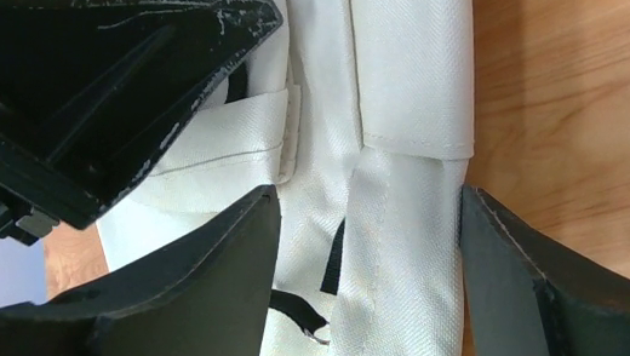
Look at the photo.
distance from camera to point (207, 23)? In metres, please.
The depth is 0.153 m.

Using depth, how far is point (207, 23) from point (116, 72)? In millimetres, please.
29 mm or so.

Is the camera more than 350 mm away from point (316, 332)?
No.

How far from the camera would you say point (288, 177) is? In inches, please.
Its depth is about 7.7 in.

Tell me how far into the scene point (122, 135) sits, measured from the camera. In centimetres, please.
The depth is 15.8 cm.

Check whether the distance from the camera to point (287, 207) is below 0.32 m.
Yes.

